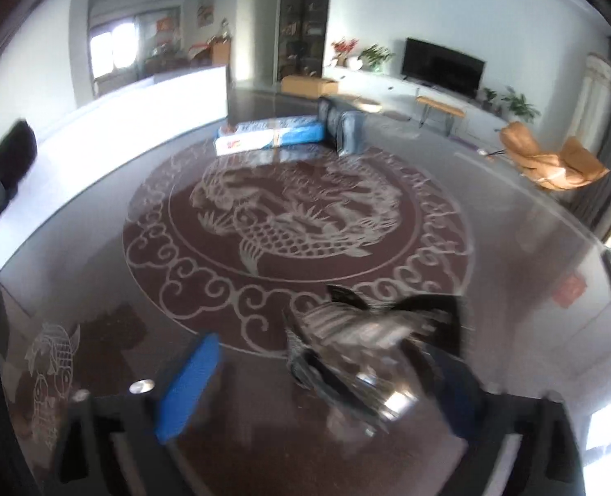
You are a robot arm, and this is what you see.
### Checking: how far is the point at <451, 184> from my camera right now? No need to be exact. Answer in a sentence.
It's 0.24 metres away.

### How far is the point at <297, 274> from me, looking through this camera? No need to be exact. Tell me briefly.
0.14 metres from the camera.

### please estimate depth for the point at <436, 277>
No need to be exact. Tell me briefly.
Approximately 0.15 metres.

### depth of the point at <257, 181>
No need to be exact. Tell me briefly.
About 0.21 metres from the camera.

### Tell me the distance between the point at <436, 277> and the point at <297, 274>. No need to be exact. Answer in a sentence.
It's about 0.09 metres.

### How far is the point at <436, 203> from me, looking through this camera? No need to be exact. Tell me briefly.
Somewhere near 0.21 metres.

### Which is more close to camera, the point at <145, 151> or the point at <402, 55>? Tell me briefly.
Looks like the point at <145, 151>.

